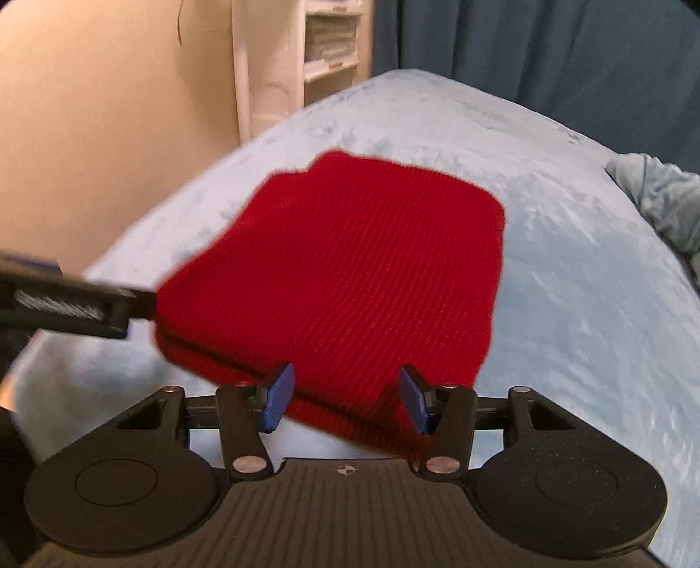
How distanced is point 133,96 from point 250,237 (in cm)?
74.3

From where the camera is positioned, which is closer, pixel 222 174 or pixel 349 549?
pixel 349 549

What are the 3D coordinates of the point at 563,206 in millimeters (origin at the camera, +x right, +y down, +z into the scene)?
(414, -165, 511)

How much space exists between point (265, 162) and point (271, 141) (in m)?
0.087

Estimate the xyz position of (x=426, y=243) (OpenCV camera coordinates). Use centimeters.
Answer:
(6.7, -4.2, 26.8)

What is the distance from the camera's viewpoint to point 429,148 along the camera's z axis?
58.6cm

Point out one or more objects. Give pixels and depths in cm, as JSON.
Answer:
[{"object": "blue blanket", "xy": [568, 261], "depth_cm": 40.3}]

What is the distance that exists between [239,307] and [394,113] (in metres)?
0.690

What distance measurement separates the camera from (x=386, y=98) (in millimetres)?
789

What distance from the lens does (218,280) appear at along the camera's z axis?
228 millimetres

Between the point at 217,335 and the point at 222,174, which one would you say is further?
the point at 222,174

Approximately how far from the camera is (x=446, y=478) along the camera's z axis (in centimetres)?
5.5

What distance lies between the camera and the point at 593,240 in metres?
0.453

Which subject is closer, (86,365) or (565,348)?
(86,365)

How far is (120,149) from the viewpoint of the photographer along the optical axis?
638 mm

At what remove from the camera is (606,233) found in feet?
1.576

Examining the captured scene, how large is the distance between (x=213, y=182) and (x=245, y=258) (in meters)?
0.272

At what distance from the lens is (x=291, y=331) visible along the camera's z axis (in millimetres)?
204
